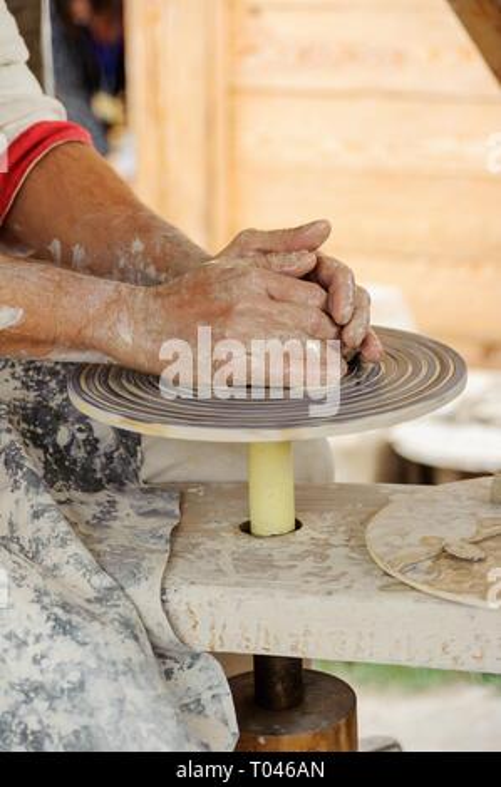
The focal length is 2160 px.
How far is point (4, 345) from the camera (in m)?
1.785
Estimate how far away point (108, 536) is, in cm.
176.6
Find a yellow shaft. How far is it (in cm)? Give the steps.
Location: (272, 489)
Endpoints: (270, 442), (272, 534)
Size in pixels = sqrt((272 - 270)^2 + (534 - 442)^2) = 92 px
Real size ≈ 7.5 cm
Depth = focal length * real size / size in pixels = 2160 * 7.5 / 92 = 176.1 cm
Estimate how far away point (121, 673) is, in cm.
161.8
